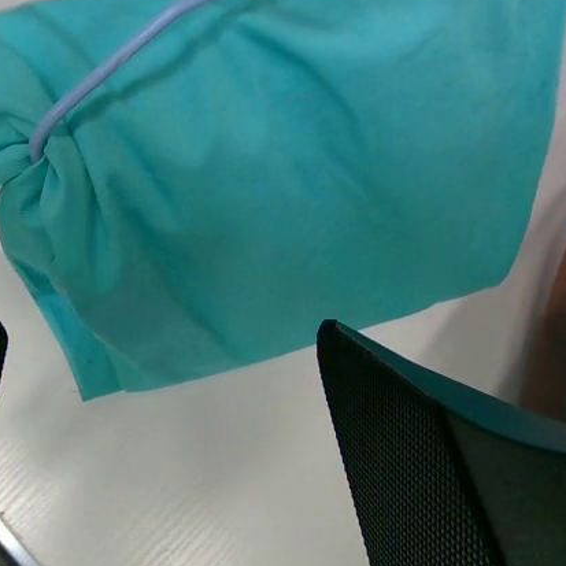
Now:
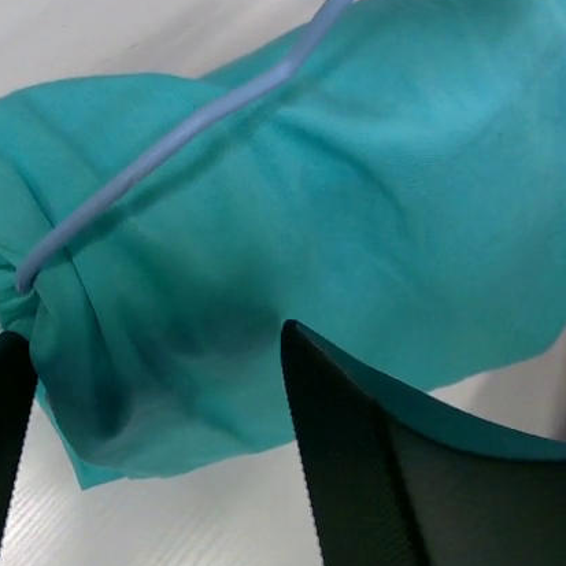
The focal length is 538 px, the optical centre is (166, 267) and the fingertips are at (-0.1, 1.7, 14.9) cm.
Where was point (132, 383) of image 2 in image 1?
[124, 253]
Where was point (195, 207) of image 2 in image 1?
[173, 97]
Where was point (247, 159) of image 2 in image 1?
[215, 60]
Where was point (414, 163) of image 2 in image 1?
[361, 72]
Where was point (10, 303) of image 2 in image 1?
[24, 174]
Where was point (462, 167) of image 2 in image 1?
[403, 80]
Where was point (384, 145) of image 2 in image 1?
[333, 53]
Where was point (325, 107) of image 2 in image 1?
[281, 17]
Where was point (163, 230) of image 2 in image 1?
[147, 116]
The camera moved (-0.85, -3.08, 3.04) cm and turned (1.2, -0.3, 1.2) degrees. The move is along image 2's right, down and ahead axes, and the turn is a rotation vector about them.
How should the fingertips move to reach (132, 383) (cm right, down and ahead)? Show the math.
In image 1: (124, 253)
Lens distortion: small
Corrected for the turn = (124, 253) rotated by (-1.2, 0.3, -1.2) degrees = (127, 265)
Shift in y = 265 − 383 = -118 px
Pixels from centre = 265 − 267 = -2 px
Depth = (focal length × move down − pixels from centre × move ahead) ÷ shift = (538 × (-3.08) − (-2) × 3.04) ÷ (-118) = (-1657.04 − (-6.08)) ÷ (-118) = -1650.96 ÷ (-118) = 14.0 cm
Right of the camera = (x − centre x) × depth ÷ focal length = (132 − 166) × 14.0 ÷ 538 = -0.9 cm
Down from the camera = (y − centre y) × depth ÷ focal length = (383 − 267) × 14.0 ÷ 538 = 3.0 cm
Offset = (right, down, depth) − fingertips = (-0.9, 3.0, 14.0) − (-0.1, 1.7, 14.9) = (-0.8, 1.3, -0.9) cm
Would the fingertips close on that exact spot? yes
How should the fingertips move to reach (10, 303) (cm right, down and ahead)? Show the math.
In image 1: (24, 174)
Lens distortion: small
Corrected for the turn = (24, 174) rotated by (-1.2, 0.3, -1.2) degrees = (26, 189)
Shift in y = 189 − 303 = -114 px
Pixels from centre = 189 − 267 = -78 px
Depth = (focal length × move down − pixels from centre × move ahead) ÷ shift = (538 × (-3.08) − (-78) × 3.04) ÷ (-114) = (-1657.04 − (-237.12)) ÷ (-114) = -1419.92 ÷ (-114) = 12.5 cm
Right of the camera = (x − centre x) × depth ÷ focal length = (10 − 166) × 12.5 ÷ 538 = -3.6 cm
Down from the camera = (y − centre y) × depth ÷ focal length = (303 − 267) × 12.5 ÷ 538 = 0.8 cm
Offset = (right, down, depth) − fingertips = (-3.6, 0.8, 12.5) − (-0.1, 1.7, 14.9) = (-3.5, -0.9, -2.4) cm
Would the fingertips close on that exact spot? no
